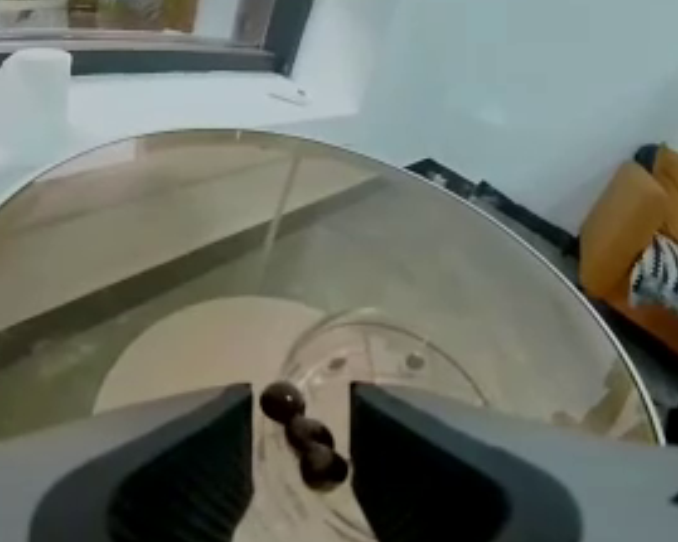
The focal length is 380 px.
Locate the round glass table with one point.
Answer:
[56, 293]

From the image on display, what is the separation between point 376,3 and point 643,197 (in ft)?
3.196

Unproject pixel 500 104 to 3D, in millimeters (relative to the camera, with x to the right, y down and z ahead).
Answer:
(761, -743, 1590)

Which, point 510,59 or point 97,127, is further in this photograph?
point 510,59

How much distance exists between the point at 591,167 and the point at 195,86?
65.78 inches

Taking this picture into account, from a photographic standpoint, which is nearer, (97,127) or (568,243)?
(97,127)

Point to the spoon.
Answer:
(306, 434)

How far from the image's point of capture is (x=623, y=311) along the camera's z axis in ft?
3.692

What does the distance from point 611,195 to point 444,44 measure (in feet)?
3.062

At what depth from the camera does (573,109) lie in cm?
145.3

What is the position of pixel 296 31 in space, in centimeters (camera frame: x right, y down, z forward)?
(-10.8, -64.3, 89.1)

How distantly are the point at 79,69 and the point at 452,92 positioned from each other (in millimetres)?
1394

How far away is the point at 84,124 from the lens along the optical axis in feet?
1.457

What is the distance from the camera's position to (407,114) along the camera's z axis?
1200mm

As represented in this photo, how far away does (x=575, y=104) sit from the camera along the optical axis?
4.722ft

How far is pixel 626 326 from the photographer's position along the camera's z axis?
1.331 m

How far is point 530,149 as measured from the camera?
1.625 meters

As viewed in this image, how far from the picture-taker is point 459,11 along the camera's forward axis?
40.82 inches

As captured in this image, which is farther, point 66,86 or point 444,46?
point 444,46
